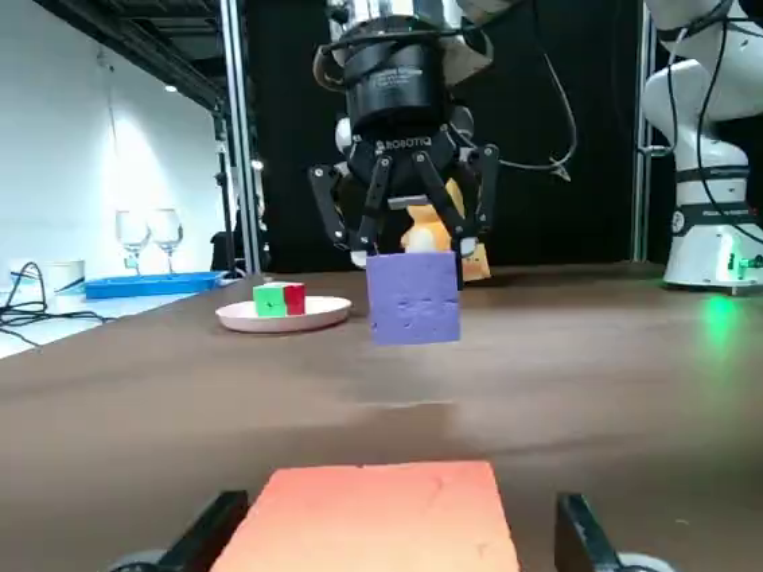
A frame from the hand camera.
Working up from the photo's lower edge, would the orange foam block at (x=345, y=555) be met later than the purple block at (x=413, y=296)?
A: yes B: no
B
Which statement about distance from the camera is false: the purple block at (x=413, y=296) is nearer or the orange foam block at (x=345, y=555) is nearer?
A: the purple block is nearer B: the orange foam block is nearer
A
Does the orange foam block at (x=345, y=555) fail to be farther from the camera than the purple block at (x=413, y=296)?
A: yes B: no
A
